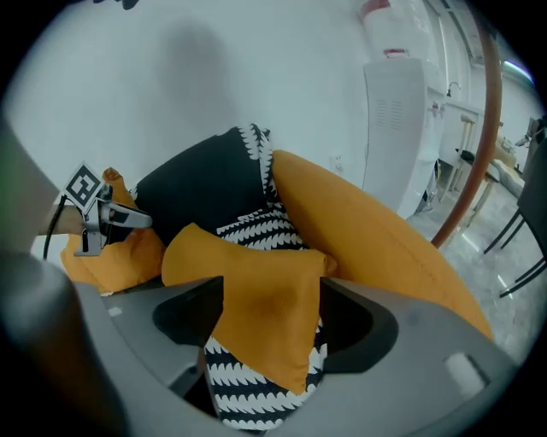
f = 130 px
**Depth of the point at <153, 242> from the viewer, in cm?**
around 33.1 cm

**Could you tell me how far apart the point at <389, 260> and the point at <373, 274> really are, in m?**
around 0.020 m

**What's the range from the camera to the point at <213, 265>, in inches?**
around 6.8 in

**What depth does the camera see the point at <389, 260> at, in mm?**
around 92 mm

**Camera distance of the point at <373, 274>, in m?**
around 0.096 m

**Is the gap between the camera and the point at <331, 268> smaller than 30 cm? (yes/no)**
yes

